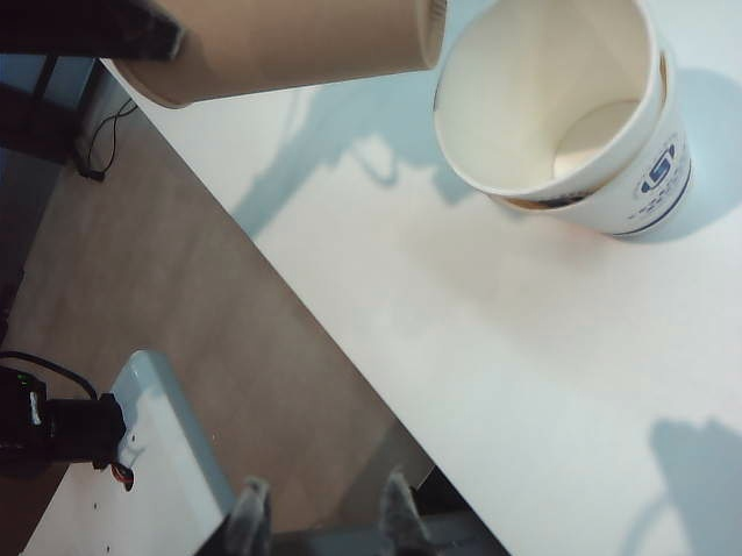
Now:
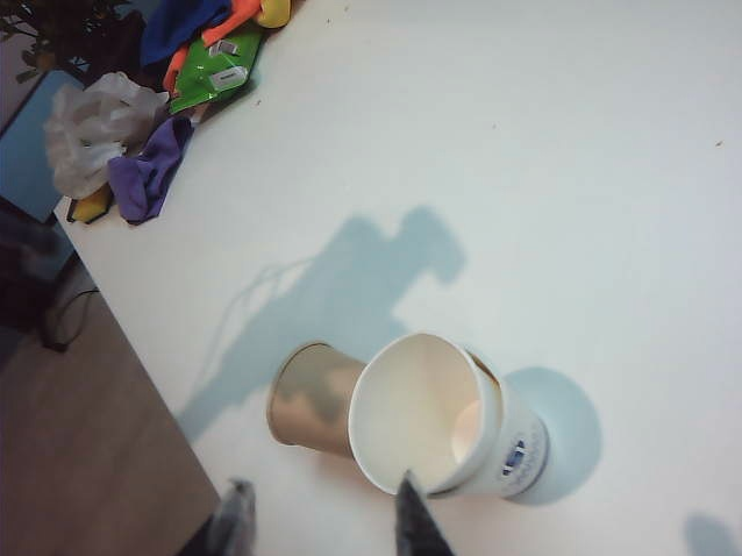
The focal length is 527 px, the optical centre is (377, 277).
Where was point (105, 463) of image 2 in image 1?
[162, 282]
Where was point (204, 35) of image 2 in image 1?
out of view
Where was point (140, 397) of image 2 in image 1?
[183, 219]
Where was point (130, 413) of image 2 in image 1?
[177, 235]
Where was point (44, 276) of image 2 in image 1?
[67, 105]
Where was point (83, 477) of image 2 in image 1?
[144, 295]
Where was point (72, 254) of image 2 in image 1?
[90, 78]
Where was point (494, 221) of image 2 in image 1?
out of view
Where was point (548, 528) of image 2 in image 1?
[678, 269]
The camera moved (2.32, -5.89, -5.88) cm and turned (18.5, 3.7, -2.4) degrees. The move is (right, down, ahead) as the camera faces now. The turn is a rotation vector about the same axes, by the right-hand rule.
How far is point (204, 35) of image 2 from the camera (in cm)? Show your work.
Same point in image 1: out of view, so can't triangulate
Depth by eye ≈ 74.5 cm
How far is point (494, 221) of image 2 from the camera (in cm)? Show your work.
Same point in image 1: out of view, so can't triangulate
Depth by eye ≈ 39.5 cm
